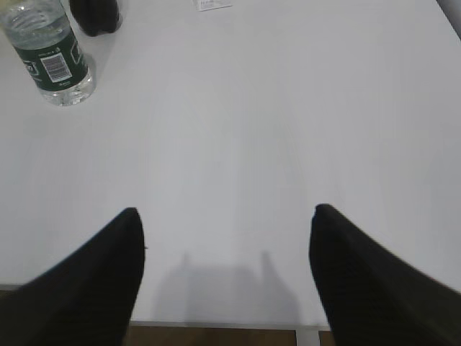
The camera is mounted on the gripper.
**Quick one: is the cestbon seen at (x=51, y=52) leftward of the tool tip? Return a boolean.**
True

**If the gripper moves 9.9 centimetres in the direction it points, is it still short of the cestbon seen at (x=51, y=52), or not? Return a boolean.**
True

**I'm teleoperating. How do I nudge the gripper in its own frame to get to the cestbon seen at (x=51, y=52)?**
15.9 centimetres left / 2.7 centimetres up / 24.5 centimetres forward

